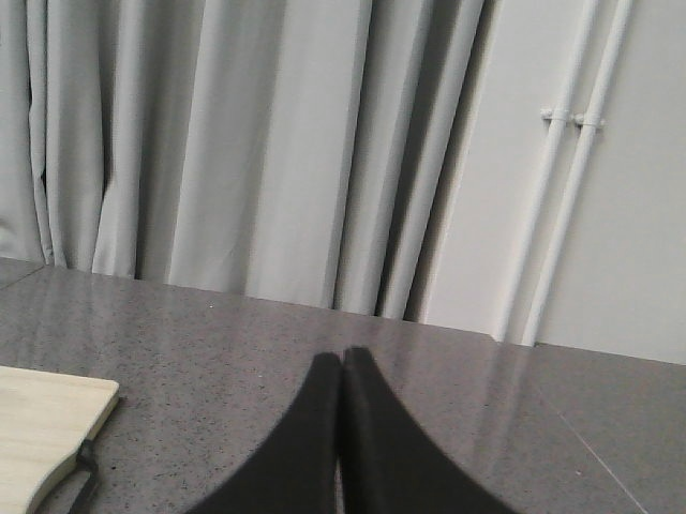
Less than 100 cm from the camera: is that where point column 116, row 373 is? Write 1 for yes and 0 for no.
1
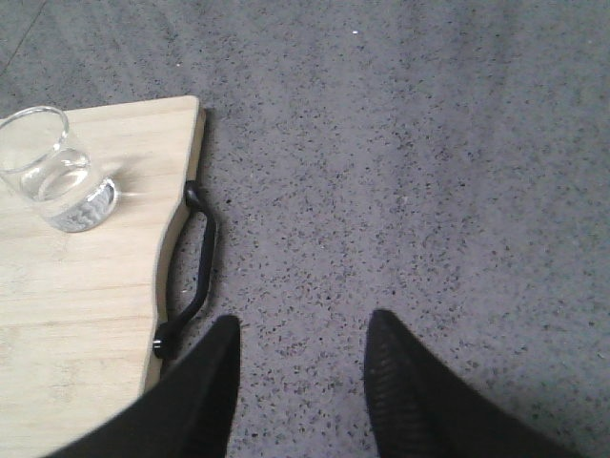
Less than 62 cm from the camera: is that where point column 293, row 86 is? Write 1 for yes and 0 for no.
1
